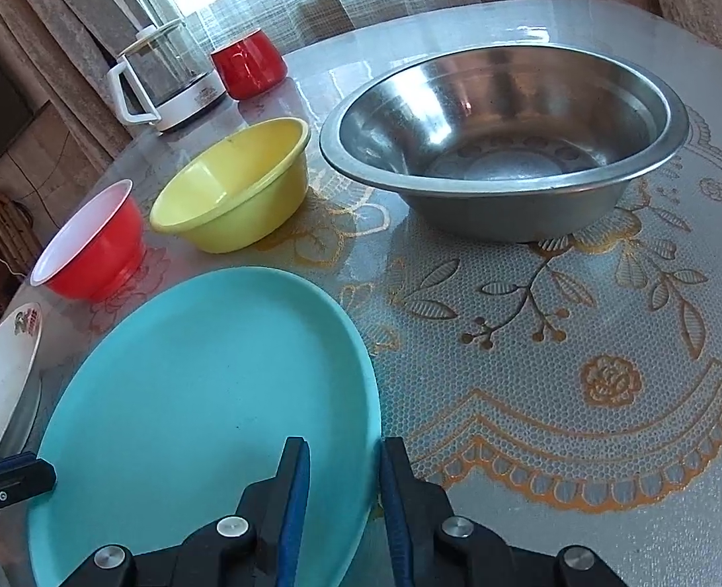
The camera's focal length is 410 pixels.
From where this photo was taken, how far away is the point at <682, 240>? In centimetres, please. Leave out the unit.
14.3
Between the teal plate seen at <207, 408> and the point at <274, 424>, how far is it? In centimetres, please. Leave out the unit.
3.8
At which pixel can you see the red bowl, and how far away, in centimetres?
<94, 256>, 24.3 cm
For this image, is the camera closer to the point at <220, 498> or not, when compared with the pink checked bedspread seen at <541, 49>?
No pink checked bedspread in view
